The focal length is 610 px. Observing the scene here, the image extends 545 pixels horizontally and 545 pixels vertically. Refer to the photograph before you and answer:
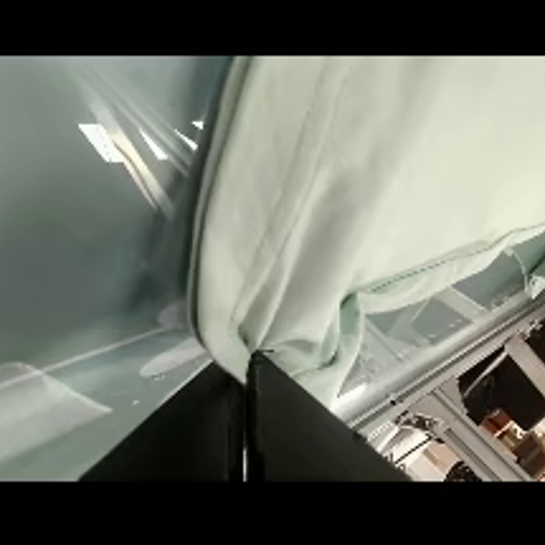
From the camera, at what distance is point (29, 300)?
0.391ft

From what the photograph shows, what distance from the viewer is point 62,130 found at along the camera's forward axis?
3.84 inches

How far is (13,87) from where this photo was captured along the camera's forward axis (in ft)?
0.286

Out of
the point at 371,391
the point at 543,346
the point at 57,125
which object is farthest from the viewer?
the point at 543,346

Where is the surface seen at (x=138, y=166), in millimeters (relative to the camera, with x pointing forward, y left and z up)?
(114, 25, 20)

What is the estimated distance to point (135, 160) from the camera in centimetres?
11.3

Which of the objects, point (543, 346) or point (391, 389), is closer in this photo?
point (391, 389)

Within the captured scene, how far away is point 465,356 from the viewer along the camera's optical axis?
53.8 cm

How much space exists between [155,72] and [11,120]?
0.025 meters

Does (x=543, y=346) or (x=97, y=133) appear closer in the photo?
(x=97, y=133)

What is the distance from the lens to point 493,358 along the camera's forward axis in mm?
682

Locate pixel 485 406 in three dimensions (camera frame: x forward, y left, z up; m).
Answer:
(0.744, -0.257, -0.163)

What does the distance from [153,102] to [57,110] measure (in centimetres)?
1.8

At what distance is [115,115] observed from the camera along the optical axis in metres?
0.103

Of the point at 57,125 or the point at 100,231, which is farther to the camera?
the point at 100,231

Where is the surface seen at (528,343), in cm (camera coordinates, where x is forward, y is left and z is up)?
(65.8, -27.3, -7.6)

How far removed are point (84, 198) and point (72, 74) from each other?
2.6cm

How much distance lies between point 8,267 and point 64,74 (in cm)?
3.8

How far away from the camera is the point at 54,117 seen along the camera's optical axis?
0.095 metres

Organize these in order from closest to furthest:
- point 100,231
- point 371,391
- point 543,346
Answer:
point 100,231
point 371,391
point 543,346

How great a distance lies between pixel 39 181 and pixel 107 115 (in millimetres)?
16

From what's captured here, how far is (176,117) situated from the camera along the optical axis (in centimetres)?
11.3
